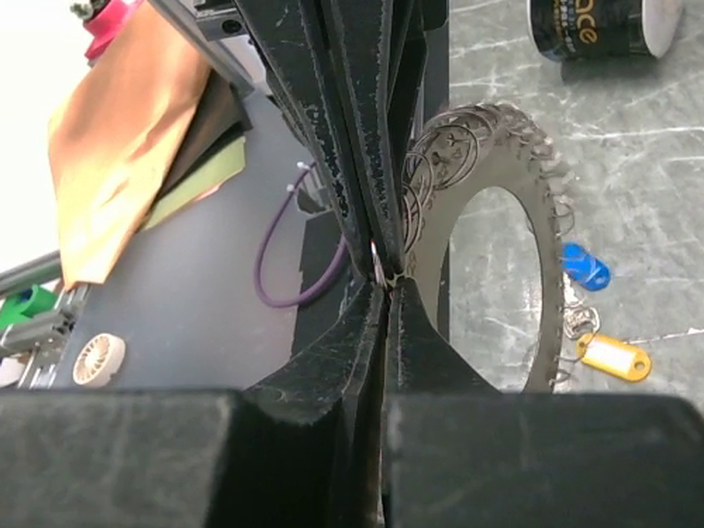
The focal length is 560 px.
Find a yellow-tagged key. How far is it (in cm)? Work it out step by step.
Location: (603, 352)
Endpoints: (576, 343), (649, 370)
Apparent size = √((649 - 576)² + (370 - 343)²) = 78 px
Actual size ≈ 4.8 cm
Distance = focal length × actual size / apparent size = 560 × 4.8 / 78 = 34.5 cm
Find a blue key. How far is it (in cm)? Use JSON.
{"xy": [585, 268], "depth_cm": 40.2}
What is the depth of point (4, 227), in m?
1.08
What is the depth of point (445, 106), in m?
0.60
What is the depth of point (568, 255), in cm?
41.4
